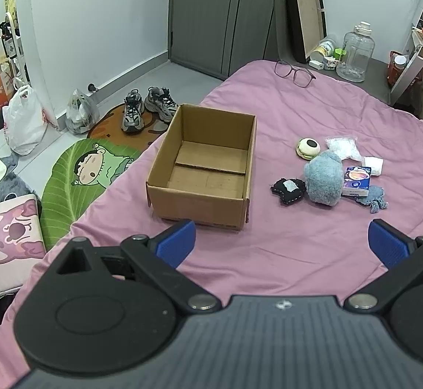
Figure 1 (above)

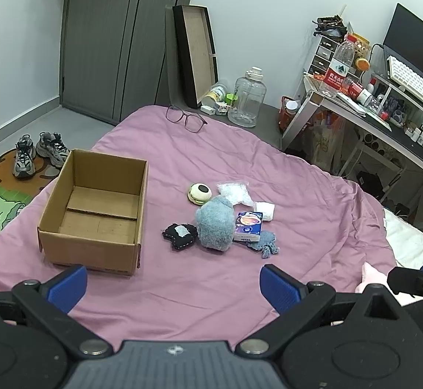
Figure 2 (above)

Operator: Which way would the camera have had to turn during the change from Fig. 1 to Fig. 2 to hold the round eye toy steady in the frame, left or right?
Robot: left
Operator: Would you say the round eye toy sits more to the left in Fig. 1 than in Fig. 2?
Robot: no
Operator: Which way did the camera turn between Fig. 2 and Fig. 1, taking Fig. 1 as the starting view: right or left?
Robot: right
